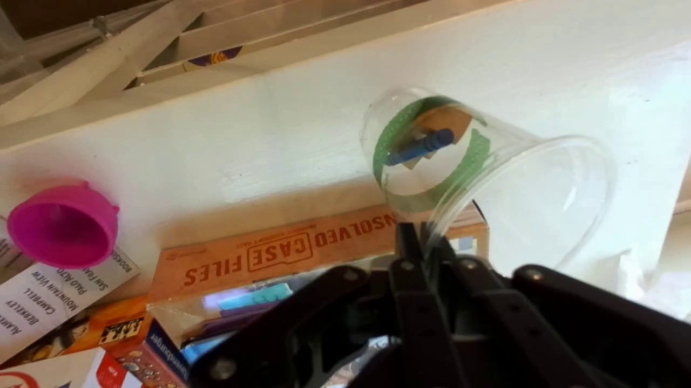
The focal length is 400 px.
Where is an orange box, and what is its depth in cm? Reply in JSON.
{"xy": [292, 237], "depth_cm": 30.2}
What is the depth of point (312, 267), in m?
0.28
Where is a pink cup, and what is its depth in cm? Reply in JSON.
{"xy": [63, 226], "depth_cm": 27.8}
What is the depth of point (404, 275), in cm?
12.2
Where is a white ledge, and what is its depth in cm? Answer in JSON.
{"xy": [237, 140], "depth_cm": 26.9}
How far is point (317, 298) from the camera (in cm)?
10.9
